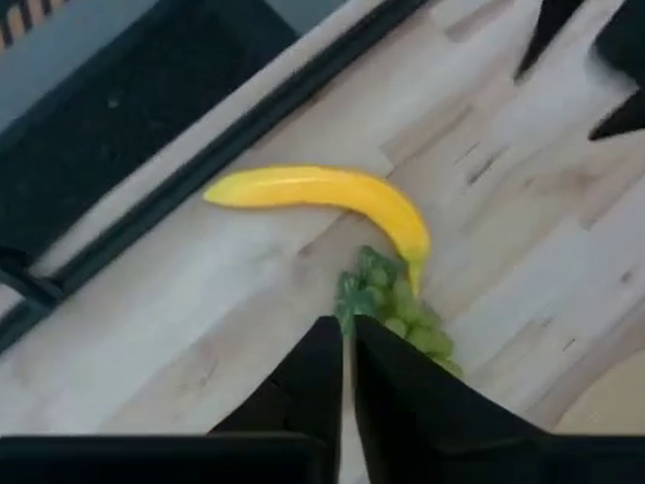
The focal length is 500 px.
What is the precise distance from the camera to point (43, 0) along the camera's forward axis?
4.172 ft

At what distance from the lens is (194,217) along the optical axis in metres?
0.417

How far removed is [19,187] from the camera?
0.671m

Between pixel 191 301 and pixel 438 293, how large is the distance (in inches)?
8.29

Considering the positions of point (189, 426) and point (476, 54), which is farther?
point (476, 54)

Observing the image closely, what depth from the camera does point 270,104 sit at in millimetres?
418

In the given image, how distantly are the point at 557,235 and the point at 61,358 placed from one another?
437 mm

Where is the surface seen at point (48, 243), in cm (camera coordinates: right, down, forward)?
(-22.8, 0.1, 39.8)

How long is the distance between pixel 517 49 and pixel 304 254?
271 millimetres

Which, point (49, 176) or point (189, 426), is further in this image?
point (49, 176)

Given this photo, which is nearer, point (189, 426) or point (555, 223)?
point (189, 426)

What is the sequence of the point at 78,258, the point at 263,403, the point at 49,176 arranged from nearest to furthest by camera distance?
1. the point at 263,403
2. the point at 78,258
3. the point at 49,176

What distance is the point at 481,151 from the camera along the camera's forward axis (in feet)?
1.465

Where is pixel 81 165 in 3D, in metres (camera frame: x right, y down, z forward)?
(-0.341, -0.108, 0.682)

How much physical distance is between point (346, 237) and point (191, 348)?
0.161m

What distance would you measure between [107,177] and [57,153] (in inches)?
3.17

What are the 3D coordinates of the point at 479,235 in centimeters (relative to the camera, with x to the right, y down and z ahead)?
(13.6, -0.5, 43.8)

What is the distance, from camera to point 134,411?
0.396 m

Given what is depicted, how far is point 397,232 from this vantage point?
1.332 feet

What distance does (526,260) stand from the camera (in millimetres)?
439

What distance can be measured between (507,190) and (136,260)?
1.074 feet

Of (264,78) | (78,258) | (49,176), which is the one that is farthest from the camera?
(49,176)

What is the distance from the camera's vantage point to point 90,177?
0.681 m
